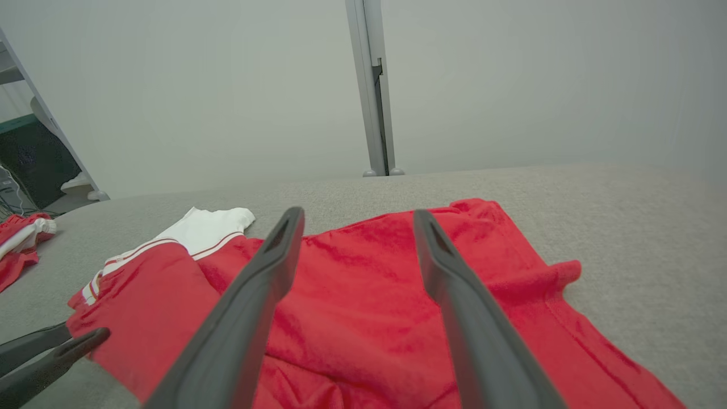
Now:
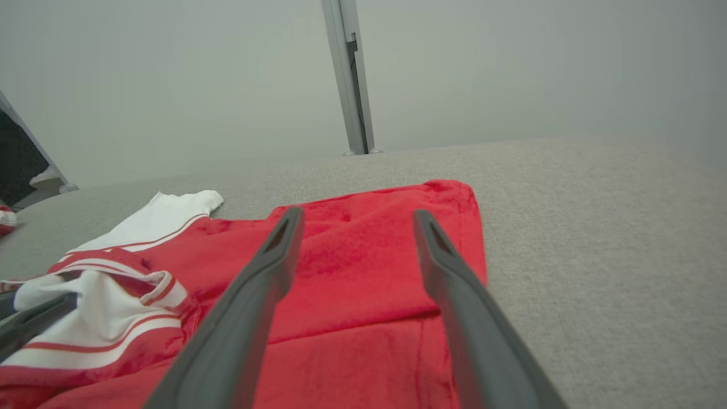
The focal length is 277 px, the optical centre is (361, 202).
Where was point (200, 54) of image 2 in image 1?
[233, 75]
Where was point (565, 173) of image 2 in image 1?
[594, 204]
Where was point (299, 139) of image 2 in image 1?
[321, 156]
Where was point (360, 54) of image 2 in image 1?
[385, 78]
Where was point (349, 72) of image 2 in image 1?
[373, 95]
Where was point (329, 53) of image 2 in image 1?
[355, 76]
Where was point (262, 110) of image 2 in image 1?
[287, 128]
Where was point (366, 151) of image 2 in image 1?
[386, 171]
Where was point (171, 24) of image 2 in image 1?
[207, 46]
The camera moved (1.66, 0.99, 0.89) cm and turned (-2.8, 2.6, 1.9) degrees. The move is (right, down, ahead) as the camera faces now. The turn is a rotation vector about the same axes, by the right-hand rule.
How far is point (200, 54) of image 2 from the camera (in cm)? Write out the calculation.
Match in image 1: (233, 75)
Lens distortion: small
Corrected for the turn = (233, 75) rotated by (2.8, -2.6, -1.9) degrees = (209, 60)
Parallax in x = 209 − 200 = 9 px, too small to triangulate
Estimated depth ≈ 60.7 cm
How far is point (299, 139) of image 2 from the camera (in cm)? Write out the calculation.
Match in image 1: (321, 156)
Lens distortion: small
Corrected for the turn = (321, 156) rotated by (2.8, -2.6, -1.9) degrees = (306, 143)
Parallax in x = 306 − 299 = 7 px, too small to triangulate
Estimated depth ≈ 70.4 cm
